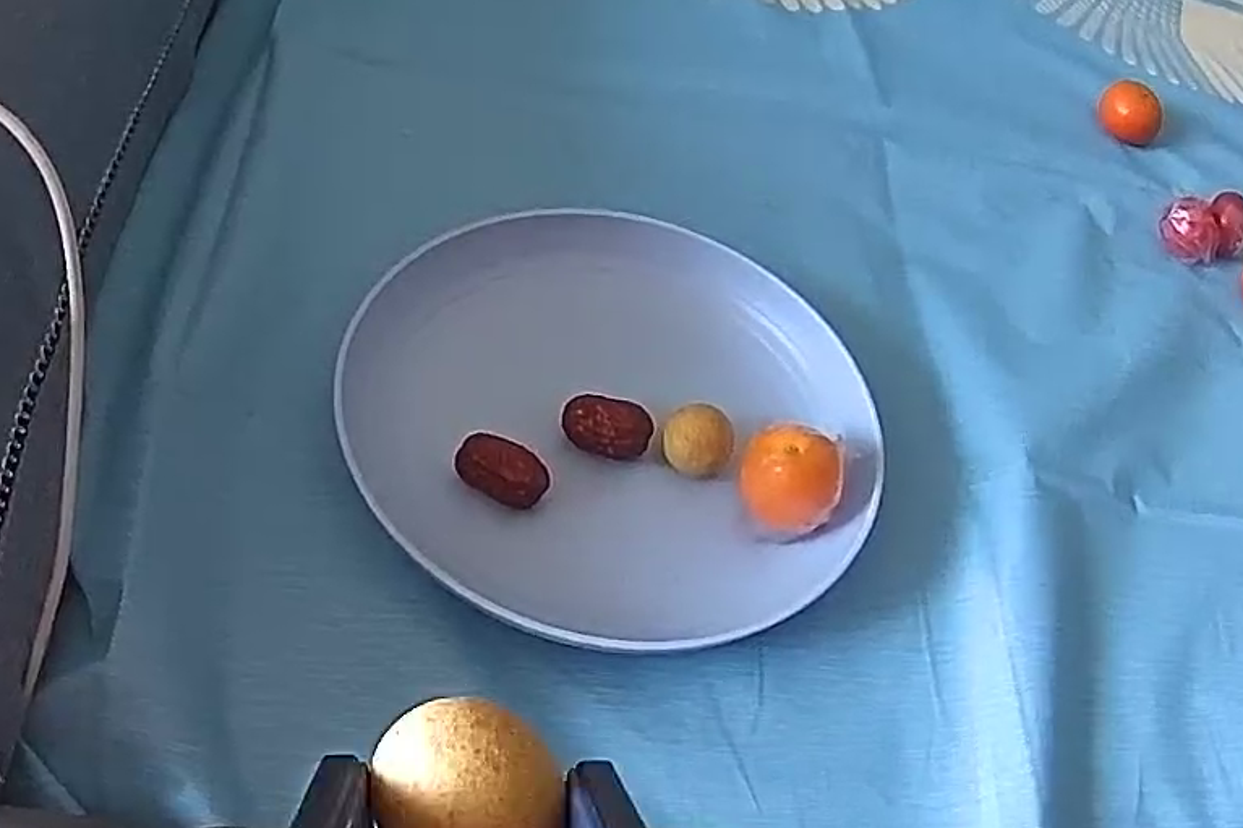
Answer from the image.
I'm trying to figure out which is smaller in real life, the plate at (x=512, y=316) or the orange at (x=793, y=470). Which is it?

orange

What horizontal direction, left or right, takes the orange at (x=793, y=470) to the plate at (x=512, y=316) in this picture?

left

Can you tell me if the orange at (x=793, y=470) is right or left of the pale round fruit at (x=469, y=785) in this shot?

right

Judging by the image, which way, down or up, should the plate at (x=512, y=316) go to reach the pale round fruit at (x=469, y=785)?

down

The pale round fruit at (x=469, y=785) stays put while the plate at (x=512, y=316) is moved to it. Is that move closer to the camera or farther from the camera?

closer

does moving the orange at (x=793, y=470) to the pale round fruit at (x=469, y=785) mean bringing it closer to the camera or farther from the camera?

closer

